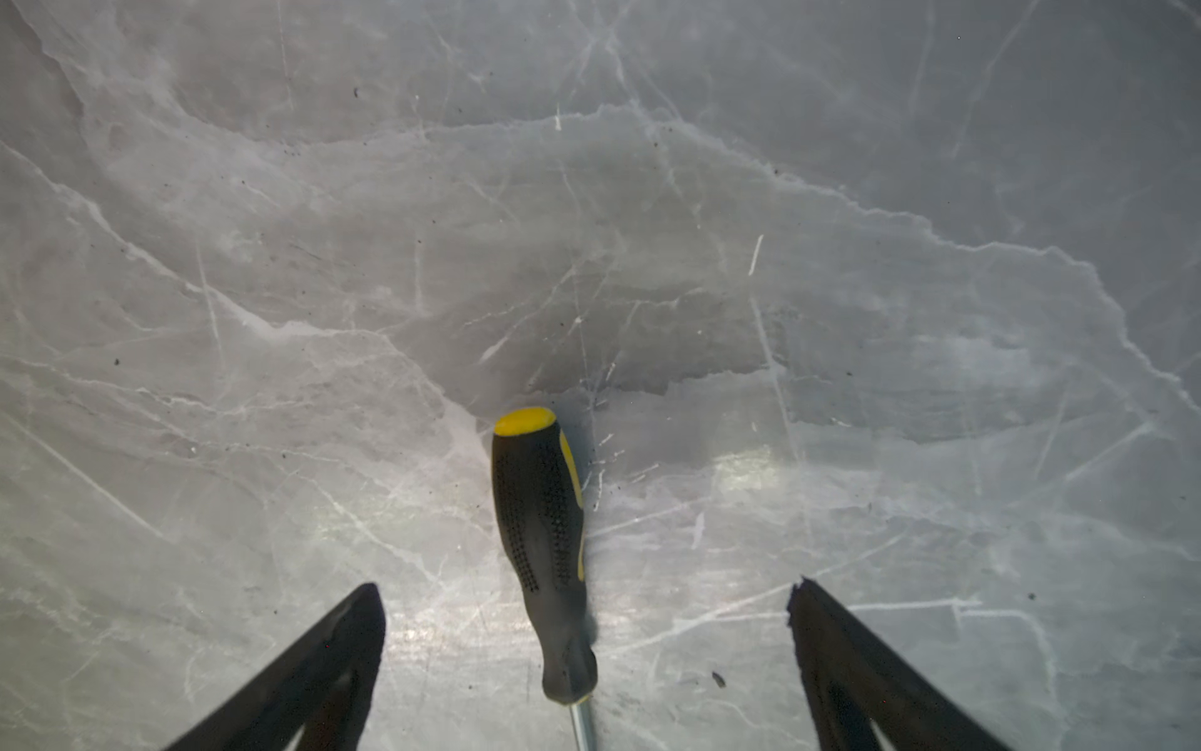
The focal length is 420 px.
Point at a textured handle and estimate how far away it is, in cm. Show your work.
Pixel: (535, 480)
Opposite edges: (525, 409), (566, 704)
Size in pixels = sqrt((566 - 525)^2 + (704 - 409)^2) = 298 px
True size: about 8.4 cm
Depth = focal length * true size / size in pixels = 420 * 8.4 / 298 = 11.8 cm
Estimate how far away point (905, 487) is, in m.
0.134
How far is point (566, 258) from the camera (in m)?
0.130
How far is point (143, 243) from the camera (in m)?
0.133
